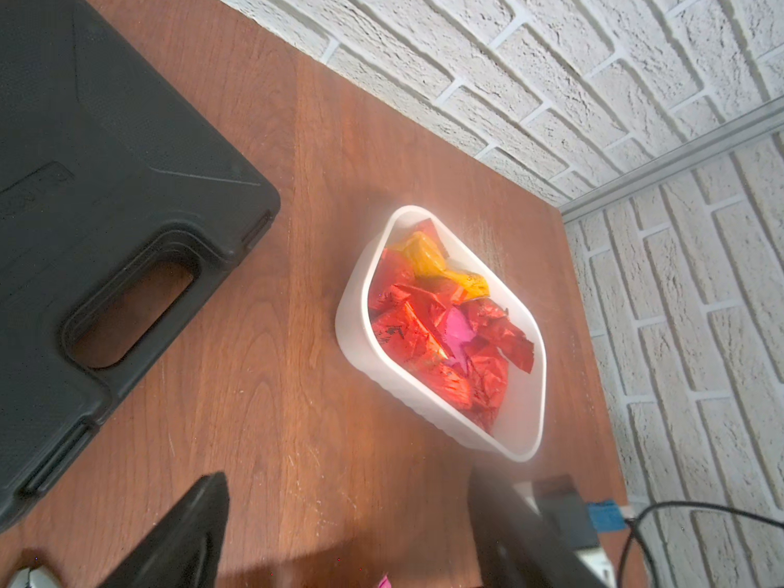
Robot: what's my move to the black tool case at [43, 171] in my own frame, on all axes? Left 0.160 m, up 0.055 m and forward 0.126 m.
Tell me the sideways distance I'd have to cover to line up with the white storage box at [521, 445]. Right 0.167 m.
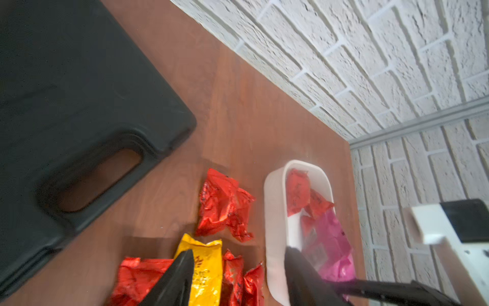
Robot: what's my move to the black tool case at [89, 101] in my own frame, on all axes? Left 0.144 m, up 0.059 m and forward 0.106 m.
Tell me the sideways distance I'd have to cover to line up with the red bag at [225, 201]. Left 0.024 m.
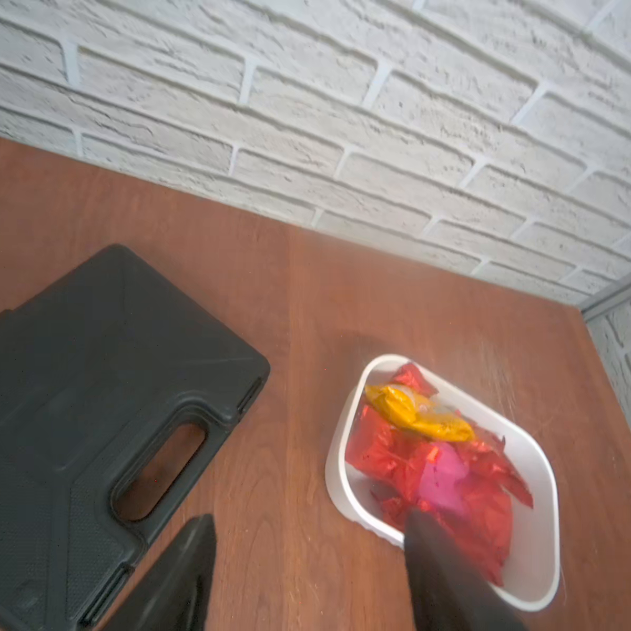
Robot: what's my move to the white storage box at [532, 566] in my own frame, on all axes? Right 0.221 m, down 0.273 m and forward 0.151 m.
